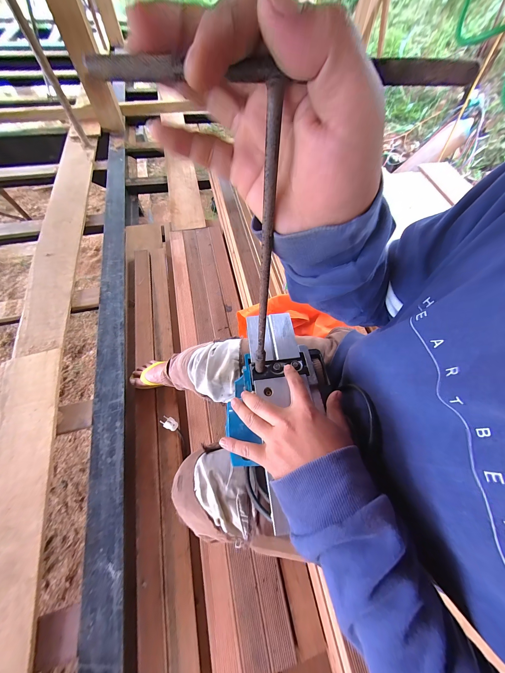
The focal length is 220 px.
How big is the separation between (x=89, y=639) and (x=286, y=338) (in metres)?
0.846

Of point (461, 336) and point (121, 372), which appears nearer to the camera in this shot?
point (461, 336)

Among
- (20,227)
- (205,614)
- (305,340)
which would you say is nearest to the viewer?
(305,340)

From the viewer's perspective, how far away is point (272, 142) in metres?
0.121

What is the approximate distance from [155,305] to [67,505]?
1375 mm

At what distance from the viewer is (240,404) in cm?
29.5

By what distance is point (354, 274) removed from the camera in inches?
6.72

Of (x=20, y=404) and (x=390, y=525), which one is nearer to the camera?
(x=390, y=525)

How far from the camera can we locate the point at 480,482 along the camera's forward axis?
159mm

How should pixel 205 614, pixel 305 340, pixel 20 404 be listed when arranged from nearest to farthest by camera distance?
pixel 305 340
pixel 205 614
pixel 20 404

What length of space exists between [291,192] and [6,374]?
3.583ft

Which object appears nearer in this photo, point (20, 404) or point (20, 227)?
point (20, 404)

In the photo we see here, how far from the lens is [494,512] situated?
0.151m

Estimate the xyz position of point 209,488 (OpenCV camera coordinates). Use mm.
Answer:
(-64, 225, 326)

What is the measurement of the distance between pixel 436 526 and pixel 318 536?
0.104m

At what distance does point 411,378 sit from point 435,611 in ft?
0.578

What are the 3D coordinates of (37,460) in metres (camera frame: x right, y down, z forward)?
(-0.616, 0.355, 0.632)

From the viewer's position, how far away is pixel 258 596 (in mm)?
620

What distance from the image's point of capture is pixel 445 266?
0.681 feet

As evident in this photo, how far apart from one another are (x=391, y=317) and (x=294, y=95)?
0.886 ft

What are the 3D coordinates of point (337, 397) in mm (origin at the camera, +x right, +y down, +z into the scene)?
(112, 80, 291)

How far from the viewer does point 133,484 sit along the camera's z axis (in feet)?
2.253

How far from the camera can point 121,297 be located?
954 mm
